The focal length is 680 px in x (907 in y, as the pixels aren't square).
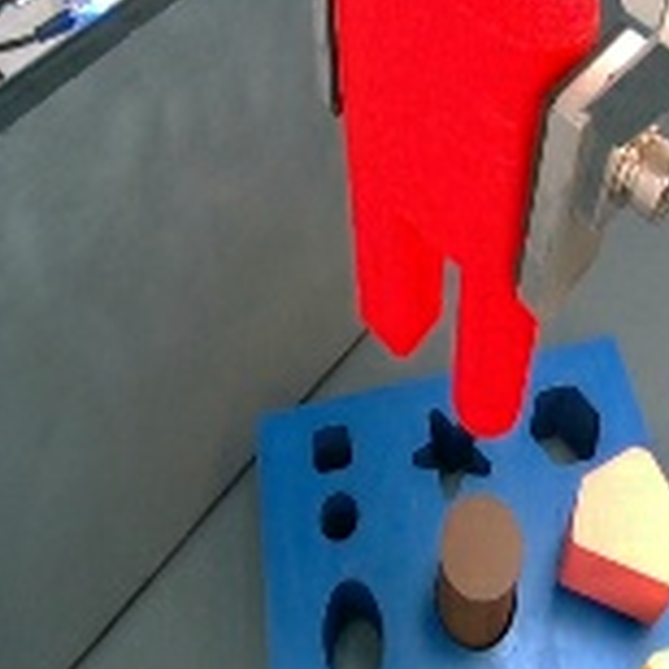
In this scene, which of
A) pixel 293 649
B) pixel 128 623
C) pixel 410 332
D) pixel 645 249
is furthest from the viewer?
pixel 645 249

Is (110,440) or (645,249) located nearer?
(110,440)

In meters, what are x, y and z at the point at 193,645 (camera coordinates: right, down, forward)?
(-0.082, 0.138, 0.416)

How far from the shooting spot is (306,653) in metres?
0.36

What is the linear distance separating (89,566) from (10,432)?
0.07 metres

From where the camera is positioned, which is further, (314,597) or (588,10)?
(314,597)

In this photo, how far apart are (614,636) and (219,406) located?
25.5cm

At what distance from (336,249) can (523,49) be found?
1.231ft

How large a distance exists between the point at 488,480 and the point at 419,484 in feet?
0.13

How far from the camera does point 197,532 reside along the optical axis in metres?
0.45

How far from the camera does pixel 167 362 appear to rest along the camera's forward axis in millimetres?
431

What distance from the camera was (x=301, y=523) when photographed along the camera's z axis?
38.8 cm

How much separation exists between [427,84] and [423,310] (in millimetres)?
73

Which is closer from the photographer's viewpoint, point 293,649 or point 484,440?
point 293,649

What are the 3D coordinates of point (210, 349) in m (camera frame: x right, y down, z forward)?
(-0.077, 0.007, 0.442)

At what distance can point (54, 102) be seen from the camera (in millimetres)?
397

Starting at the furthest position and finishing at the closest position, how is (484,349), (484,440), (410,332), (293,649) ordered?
(484,440), (293,649), (410,332), (484,349)

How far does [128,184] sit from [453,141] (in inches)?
12.80

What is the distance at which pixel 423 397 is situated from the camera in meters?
0.41

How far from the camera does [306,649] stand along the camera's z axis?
1.171 feet

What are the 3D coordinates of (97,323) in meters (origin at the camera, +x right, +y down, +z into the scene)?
(-0.137, -0.005, 0.412)

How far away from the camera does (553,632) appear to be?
13.62 inches

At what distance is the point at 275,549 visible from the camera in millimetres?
383
